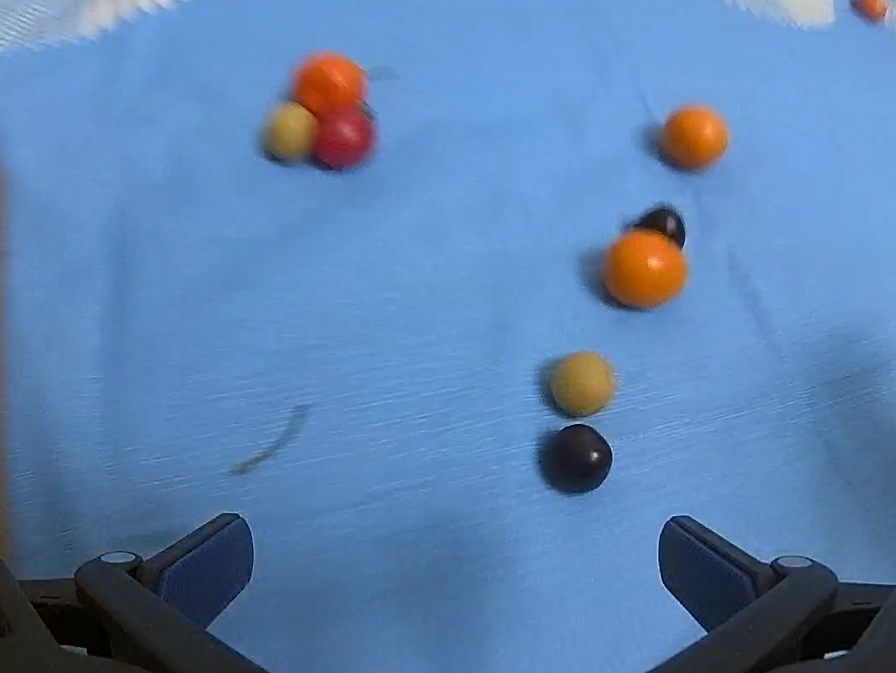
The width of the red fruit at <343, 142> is 0.028 m.
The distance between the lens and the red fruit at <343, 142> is 0.276 m.
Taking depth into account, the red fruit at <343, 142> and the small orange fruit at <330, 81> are 0.035 m apart.
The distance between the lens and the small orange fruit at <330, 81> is 0.277 m.
